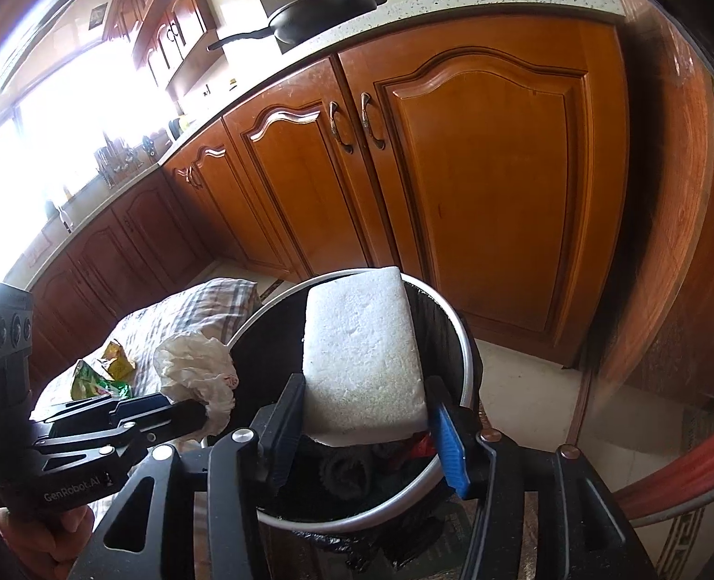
Farther one, pixel x=174, y=291 or the white foam block near x=361, y=356? Answer: pixel x=174, y=291
So how far away from us is pixel x=272, y=190 in this picture (centimeters)? Answer: 76.8 cm
Next: depth of pixel x=234, y=355 minus depth of pixel x=422, y=413. Give it in centimeters. Answer: 13.3 cm
What's the length of the vector from pixel x=422, y=413 to pixel x=494, y=322 (centimeters)? Answer: 59.2 cm
Which is at less depth: pixel x=198, y=303 or pixel x=494, y=322? Answer: pixel x=198, y=303
what depth is pixel x=215, y=257 at
Give it in centimeters. Answer: 155.2 cm
Using depth, how far is pixel x=272, y=190 from the white foam block near x=361, y=356 (centimeters)? Answer: 76.8 cm
